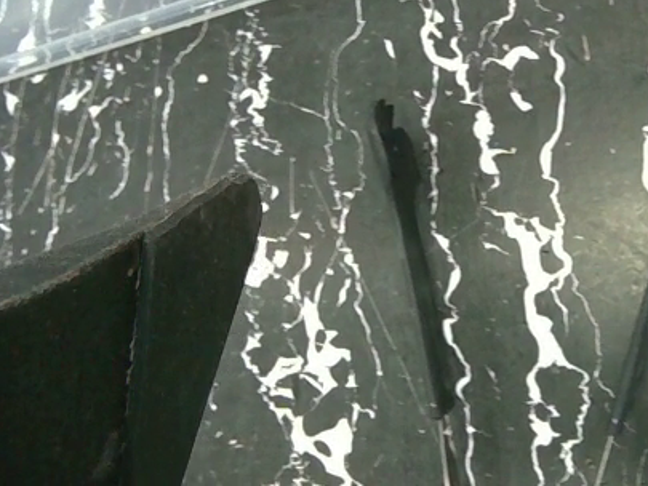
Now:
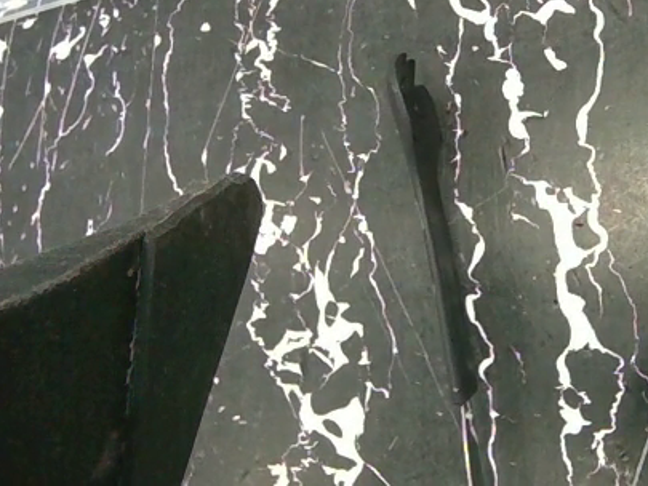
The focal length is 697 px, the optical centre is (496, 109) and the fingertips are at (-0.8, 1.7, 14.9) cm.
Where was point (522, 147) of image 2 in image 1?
[492, 182]
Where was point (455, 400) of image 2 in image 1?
[434, 415]
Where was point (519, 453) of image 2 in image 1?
[494, 465]
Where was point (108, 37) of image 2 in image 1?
[112, 90]
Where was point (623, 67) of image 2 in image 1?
[582, 107]
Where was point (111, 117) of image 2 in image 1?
[115, 164]
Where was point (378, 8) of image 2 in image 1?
[360, 58]
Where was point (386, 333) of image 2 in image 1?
[371, 357]
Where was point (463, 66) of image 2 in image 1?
[438, 109]
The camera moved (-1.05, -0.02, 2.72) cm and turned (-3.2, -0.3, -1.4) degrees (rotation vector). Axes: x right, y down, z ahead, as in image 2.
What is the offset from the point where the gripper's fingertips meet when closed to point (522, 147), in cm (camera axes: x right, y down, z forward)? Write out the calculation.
Match in image 1: (492, 182)
Lens distortion: small
Corrected for the turn = (492, 182) rotated by (3.2, 0.3, 1.4) degrees = (494, 143)
Disparity in x = 494 - 522 = -28 px
Pixels from centre = 494 - 496 = -2 px
Depth = (focal length × move right - pixels from centre × move ahead) / disparity = (697 × (-1.05) - (-2) × 2.72) / (-28) = (-731.85 - (-5.44)) / (-28) = -726.41 / (-28) = 25.9 cm
Right of the camera = (x - centre x) × depth / focal length = (522 - 496) × 25.9 / 697 = 1.0 cm
Down from the camera = (y - centre y) × depth / focal length = (147 - 109) × 25.9 / 697 = 1.4 cm
Offset = (right, down, depth) - fingertips = (1.0, 1.4, 25.9) - (-0.8, 1.7, 14.9) = (1.8, -0.3, 11.0) cm
Between the fingers? no
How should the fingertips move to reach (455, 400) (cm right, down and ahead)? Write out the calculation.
Match in image 1: (434, 415)
Lens distortion: small
Corrected for the turn = (434, 415) rotated by (3.2, 0.3, 1.4) degrees = (432, 368)
Disparity in y = 368 - 400 = -32 px
Pixels from centre = 368 - 109 = 259 px
Depth = (focal length × move down - pixels from centre × move ahead) / disparity = (697 × (-0.02) - 259 × 2.72) / (-32) = (-13.94 - 704.48) / (-32) = -718.42 / (-32) = 22.5 cm
Right of the camera = (x - centre x) × depth / focal length = (455 - 496) × 22.5 / 697 = -1.3 cm
Down from the camera = (y - centre y) × depth / focal length = (400 - 109) × 22.5 / 697 = 9.4 cm
Offset = (right, down, depth) - fingertips = (-1.3, 9.4, 22.5) - (-0.8, 1.7, 14.9) = (-0.5, 7.7, 7.6) cm
Between the fingers? no
